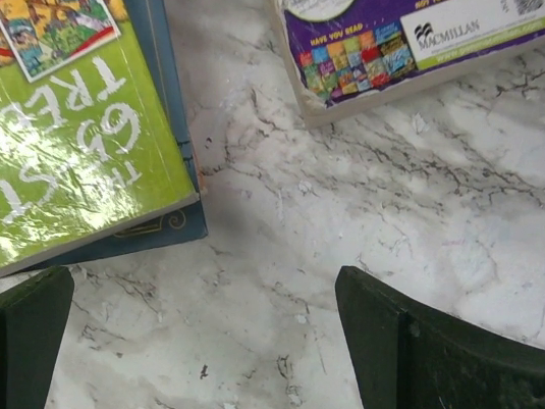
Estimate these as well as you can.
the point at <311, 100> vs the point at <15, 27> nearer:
the point at <15, 27>
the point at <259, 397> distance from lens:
0.250 m
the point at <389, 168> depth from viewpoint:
0.248 m
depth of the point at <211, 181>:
0.256 m
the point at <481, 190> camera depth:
0.244 m
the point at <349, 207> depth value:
0.249 m
